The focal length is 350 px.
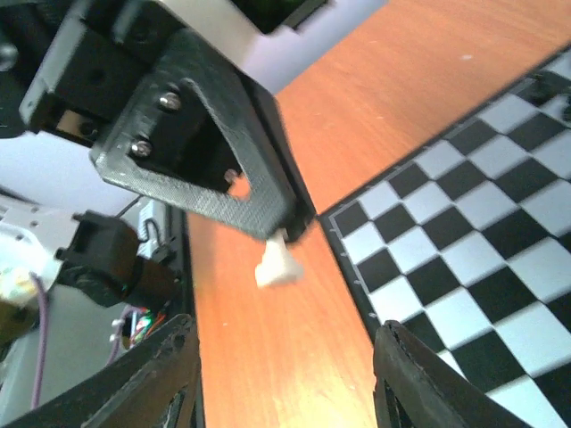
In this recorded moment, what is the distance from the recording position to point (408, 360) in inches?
2.70

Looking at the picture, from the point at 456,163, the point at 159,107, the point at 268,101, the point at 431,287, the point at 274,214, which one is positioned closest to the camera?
the point at 274,214

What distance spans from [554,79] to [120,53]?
324 mm

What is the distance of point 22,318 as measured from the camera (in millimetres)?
750

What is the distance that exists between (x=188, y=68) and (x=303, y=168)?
12.68 inches

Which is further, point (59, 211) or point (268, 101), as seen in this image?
point (59, 211)

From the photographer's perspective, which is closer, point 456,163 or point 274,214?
point 274,214

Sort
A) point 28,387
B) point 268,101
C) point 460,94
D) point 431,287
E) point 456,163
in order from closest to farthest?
point 268,101 < point 431,287 < point 456,163 < point 460,94 < point 28,387

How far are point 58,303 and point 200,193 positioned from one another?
0.746 m

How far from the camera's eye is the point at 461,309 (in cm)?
23.5

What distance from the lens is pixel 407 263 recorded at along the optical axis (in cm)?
27.6

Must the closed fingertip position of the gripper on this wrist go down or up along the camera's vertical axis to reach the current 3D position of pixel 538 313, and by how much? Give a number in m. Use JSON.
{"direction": "down", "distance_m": 0.029}

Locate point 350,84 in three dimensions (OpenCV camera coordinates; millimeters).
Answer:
(89, -175, 476)

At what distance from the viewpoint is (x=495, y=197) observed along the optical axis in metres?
0.261

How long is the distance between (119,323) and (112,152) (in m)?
0.448

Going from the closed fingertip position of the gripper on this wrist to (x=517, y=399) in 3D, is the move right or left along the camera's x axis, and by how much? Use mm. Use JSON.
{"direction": "right", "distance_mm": 130}

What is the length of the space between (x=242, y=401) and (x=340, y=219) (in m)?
0.194

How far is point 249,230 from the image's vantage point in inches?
4.36

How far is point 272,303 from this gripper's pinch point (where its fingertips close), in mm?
272

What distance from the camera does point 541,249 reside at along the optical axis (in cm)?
22.5

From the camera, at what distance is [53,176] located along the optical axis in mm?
653

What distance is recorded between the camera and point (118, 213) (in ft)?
2.453

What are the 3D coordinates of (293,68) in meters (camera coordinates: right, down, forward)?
(0.016, -0.257, 0.620)

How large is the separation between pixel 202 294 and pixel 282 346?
14.9cm

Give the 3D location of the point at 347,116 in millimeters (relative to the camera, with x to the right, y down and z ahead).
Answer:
(79, -122, 444)

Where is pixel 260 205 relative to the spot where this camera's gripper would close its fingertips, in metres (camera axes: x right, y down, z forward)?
(-0.009, -0.035, 0.014)

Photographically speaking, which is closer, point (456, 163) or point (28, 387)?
point (456, 163)
